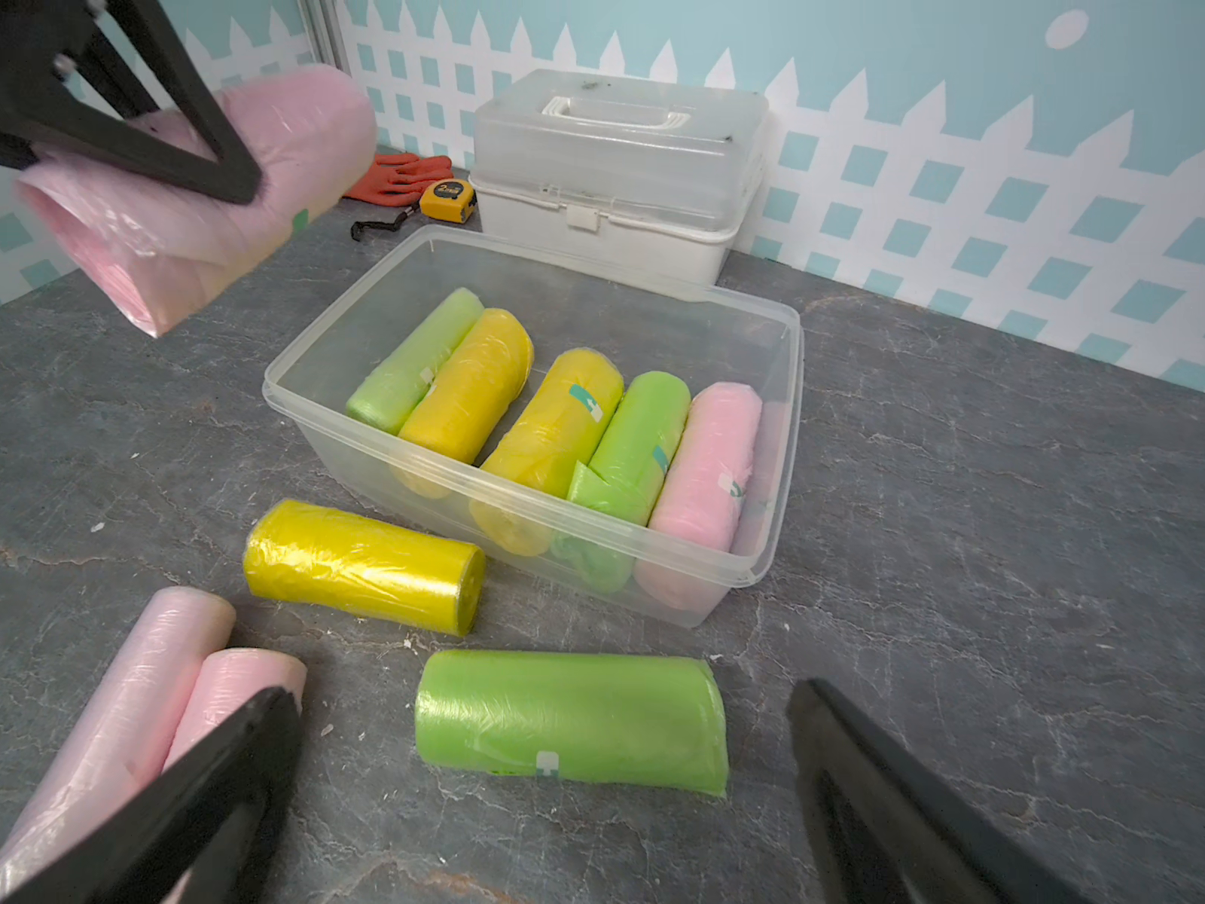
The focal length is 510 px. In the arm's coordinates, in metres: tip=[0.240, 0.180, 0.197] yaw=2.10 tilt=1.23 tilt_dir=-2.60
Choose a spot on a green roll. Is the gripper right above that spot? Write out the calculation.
Green roll: pixel (570, 719)
Going straight down, the gripper lands at: (548, 864)
Offset right in the picture ≈ 0.010 m
Offset up in the picture ≈ 0.044 m
Picture right, in the arm's axes = (cos(yaw), sin(yaw)) = (cos(2.10), sin(2.10)) = (-0.505, 0.863)
Picture up, in the arm's axes = (-sin(yaw), cos(yaw)) = (-0.863, -0.505)
Move = offset right × picture right + offset up × picture up = 0.010 × (-0.505, 0.863) + 0.044 × (-0.863, -0.505) = (-0.043, -0.014) m
New position = tip + move = (0.240, 0.180) + (-0.043, -0.014) = (0.197, 0.166) m
Distance to move = √((-0.043)² + (-0.014)²) = 0.045 m
Lined up (within 0.02 m)? 0.045 ≥ 0.02, so no
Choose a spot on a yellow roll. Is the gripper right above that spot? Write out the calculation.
Yellow roll: pixel (367, 568)
Going straight down, the gripper lands at: (548, 864)
Offset right in the picture ≈ -0.098 m
Offset up in the picture ≈ 0.112 m
Picture right, in the arm's axes = (cos(yaw), sin(yaw)) = (cos(2.10), sin(2.10)) = (-0.505, 0.863)
Picture up, in the arm's axes = (-sin(yaw), cos(yaw)) = (-0.863, -0.505)
Move = offset right × picture right + offset up × picture up = -0.098 × (-0.505, 0.863) + 0.112 × (-0.863, -0.505) = (-0.047, -0.141) m
New position = tip + move = (0.240, 0.180) + (-0.047, -0.141) = (0.193, 0.039) m
Distance to move = √((-0.047)² + (-0.141)²) = 0.149 m
Lined up (within 0.02 m)? 0.149 ≥ 0.02, so no
